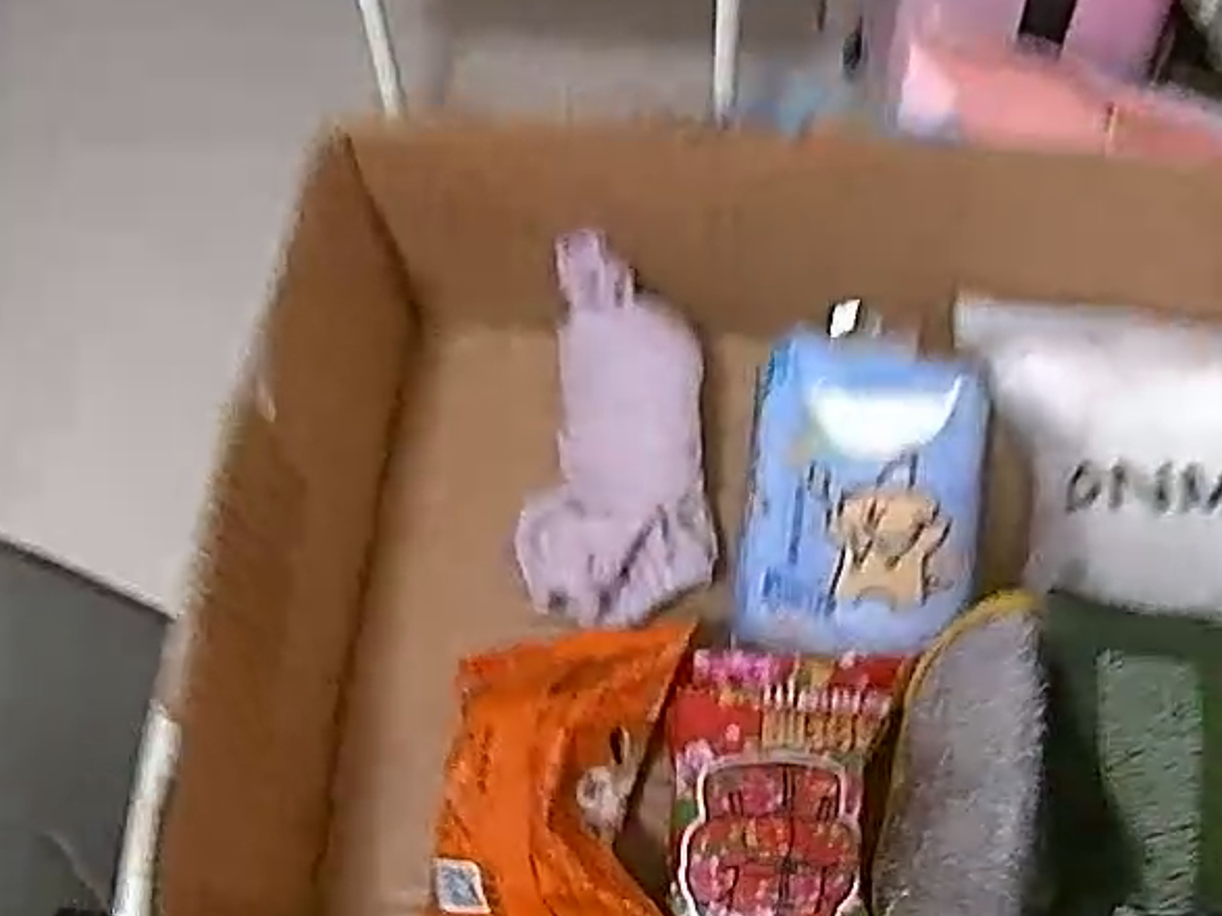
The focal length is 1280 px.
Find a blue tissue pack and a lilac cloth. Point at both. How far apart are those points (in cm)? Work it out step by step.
Blue tissue pack: pixel (864, 488), depth ≈ 39.5 cm
Lilac cloth: pixel (623, 444), depth ≈ 38.4 cm
Difference across the image ≈ 7.6 cm
Depth difference = 39.5 − 38.4 = 1.1 cm
Straight-line distance = √(difference across the image² + depth difference²) = √(7.6² + 1.1²) = 7.7 cm
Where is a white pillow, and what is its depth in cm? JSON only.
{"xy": [1175, 467], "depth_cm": 35.1}
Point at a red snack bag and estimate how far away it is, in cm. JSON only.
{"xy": [781, 829], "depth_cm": 34.3}
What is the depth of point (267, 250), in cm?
135.2
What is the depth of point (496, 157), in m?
0.364
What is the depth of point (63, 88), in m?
1.470
